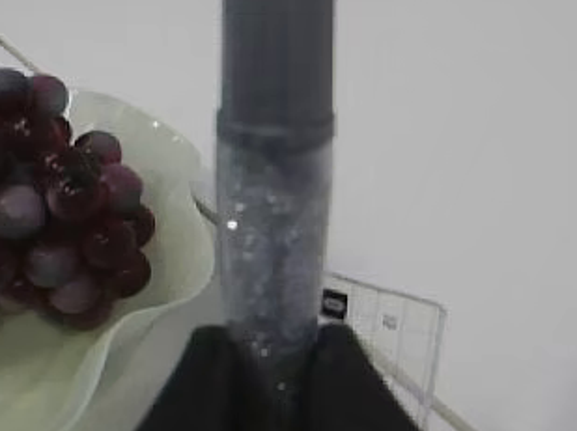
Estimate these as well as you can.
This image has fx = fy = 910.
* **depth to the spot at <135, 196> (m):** 0.320
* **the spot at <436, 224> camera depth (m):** 0.396
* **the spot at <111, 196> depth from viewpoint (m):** 0.312
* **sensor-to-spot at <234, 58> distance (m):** 0.095
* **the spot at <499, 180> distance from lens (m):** 0.417
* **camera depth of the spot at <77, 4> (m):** 0.607
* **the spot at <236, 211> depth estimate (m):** 0.102
